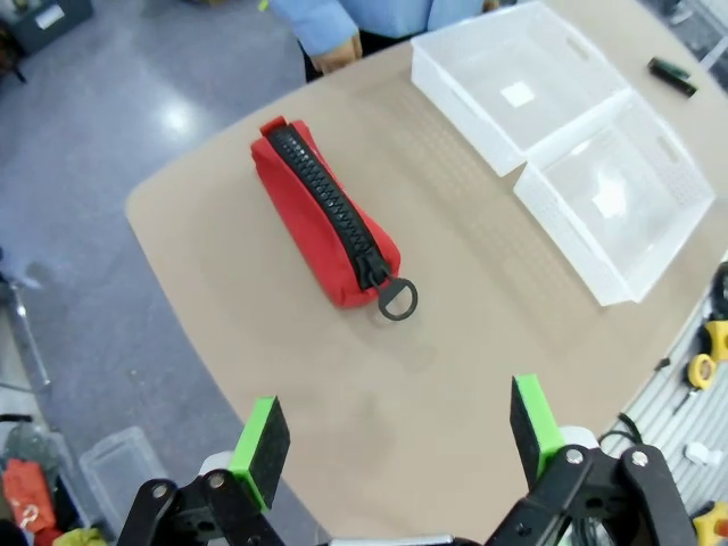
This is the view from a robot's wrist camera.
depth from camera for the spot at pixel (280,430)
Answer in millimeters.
About 133 millimeters.
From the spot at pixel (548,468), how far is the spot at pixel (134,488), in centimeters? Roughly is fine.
About 150 centimeters.
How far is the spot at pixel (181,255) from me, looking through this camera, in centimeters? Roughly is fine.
About 45 centimeters.
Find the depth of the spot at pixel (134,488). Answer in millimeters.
About 1132 millimeters.
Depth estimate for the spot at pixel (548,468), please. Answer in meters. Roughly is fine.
About 0.08 meters.
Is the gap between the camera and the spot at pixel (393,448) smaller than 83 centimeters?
Yes.
